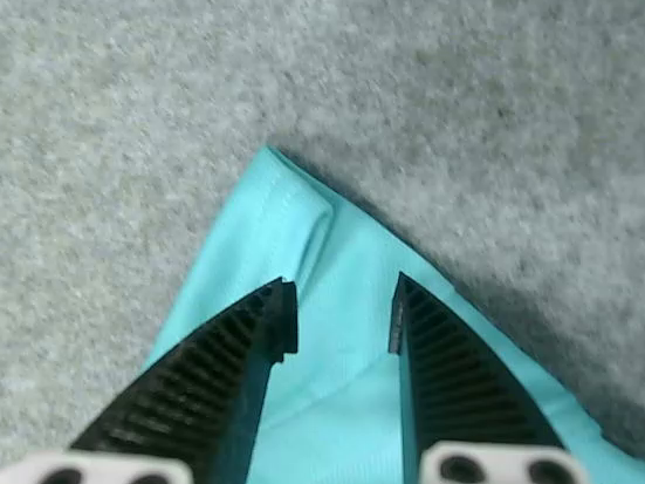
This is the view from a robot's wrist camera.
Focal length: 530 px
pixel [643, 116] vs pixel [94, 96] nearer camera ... pixel [643, 116]
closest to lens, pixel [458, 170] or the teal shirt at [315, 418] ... pixel [458, 170]
